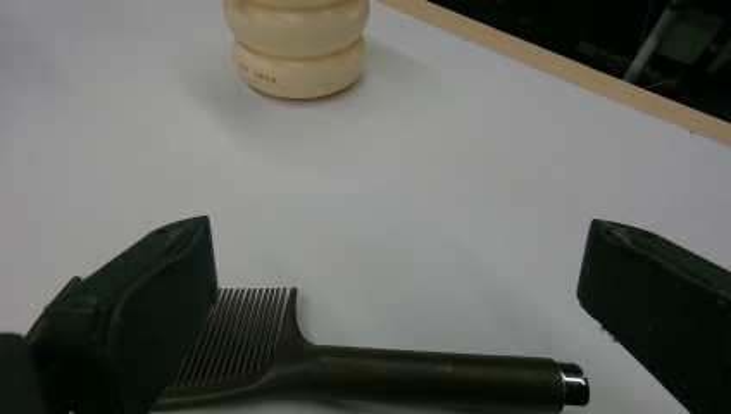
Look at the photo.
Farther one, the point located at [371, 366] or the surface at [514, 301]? surface at [514, 301]
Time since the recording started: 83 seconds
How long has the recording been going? 83 seconds
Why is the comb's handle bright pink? It isn't pink; it's dark.
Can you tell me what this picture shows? A dark comb with a handle lies on a white surface between two black gripper fingers, with a cream-coloured, rounded, ringed object standing behind it.
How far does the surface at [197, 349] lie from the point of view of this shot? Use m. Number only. 0.144
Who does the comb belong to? The photo can't tell me who owns it.
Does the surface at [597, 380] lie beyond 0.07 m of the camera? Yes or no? yes
